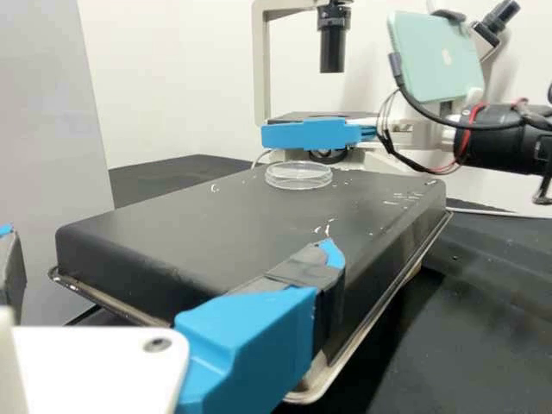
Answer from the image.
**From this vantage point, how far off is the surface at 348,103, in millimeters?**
About 852 millimeters.

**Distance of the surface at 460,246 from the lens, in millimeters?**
About 532 millimeters.

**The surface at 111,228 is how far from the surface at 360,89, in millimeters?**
About 654 millimeters.

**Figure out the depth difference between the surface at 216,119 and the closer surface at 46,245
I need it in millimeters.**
About 742 millimeters.

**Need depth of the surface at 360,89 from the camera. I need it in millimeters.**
About 830 millimeters.

